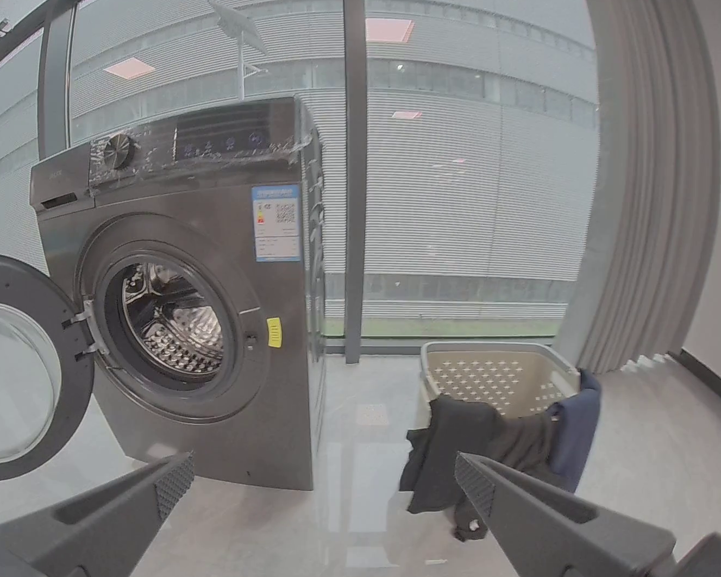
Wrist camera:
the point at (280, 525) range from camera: 51.1 cm
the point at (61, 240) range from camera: 37.1 cm
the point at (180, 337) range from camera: 70.5 cm
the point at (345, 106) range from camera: 98.2 cm
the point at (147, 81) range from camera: 88.3 cm
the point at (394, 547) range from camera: 48.6 cm
